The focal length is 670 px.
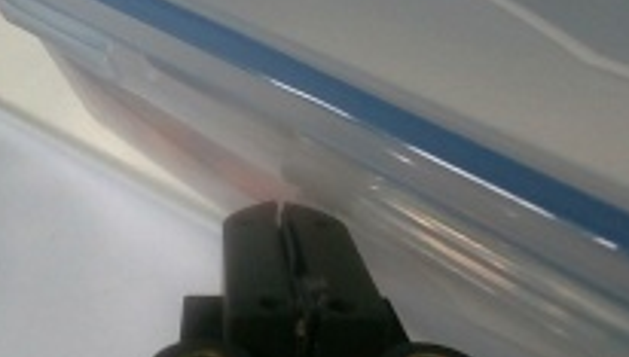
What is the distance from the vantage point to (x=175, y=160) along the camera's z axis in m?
0.165

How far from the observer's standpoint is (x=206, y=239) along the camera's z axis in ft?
0.566

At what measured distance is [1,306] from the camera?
16.9cm

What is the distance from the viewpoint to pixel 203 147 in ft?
0.481

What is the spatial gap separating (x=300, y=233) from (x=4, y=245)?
12.0 cm

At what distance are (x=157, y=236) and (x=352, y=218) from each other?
0.256 ft

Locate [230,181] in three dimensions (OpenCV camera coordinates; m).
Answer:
(-0.020, 0.001, 0.154)

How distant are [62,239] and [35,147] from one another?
4.1 centimetres

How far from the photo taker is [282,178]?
0.125 meters

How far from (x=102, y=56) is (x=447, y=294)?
8.0 cm

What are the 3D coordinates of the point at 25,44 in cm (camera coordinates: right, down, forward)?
(-9.9, -4.6, 21.9)

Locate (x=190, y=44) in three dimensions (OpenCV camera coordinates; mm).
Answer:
(-19, -20, 101)

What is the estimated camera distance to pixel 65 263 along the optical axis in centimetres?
17.5

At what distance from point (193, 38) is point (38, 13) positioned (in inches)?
2.17

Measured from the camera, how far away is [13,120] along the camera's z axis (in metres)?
0.214

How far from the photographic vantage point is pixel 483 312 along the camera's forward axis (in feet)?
0.350

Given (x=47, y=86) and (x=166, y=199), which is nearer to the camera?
(x=166, y=199)

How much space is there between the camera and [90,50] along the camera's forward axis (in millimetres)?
133

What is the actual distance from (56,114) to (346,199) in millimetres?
122
